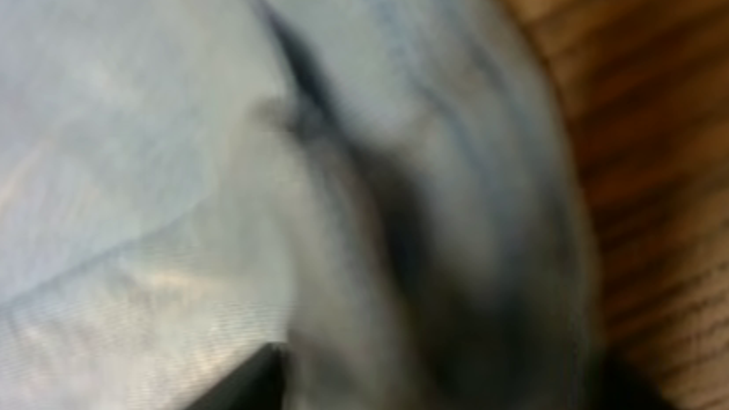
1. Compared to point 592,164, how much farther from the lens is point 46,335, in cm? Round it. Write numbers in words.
five centimetres
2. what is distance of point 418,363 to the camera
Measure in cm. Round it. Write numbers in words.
ten centimetres
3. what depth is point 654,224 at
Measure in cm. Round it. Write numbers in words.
eight centimetres
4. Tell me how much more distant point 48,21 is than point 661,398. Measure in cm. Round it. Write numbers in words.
four centimetres
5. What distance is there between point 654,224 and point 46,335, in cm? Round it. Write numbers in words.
twelve centimetres
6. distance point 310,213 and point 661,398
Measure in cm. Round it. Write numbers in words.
six centimetres
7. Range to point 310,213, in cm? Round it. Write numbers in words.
ten centimetres
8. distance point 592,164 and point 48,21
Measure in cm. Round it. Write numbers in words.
ten centimetres
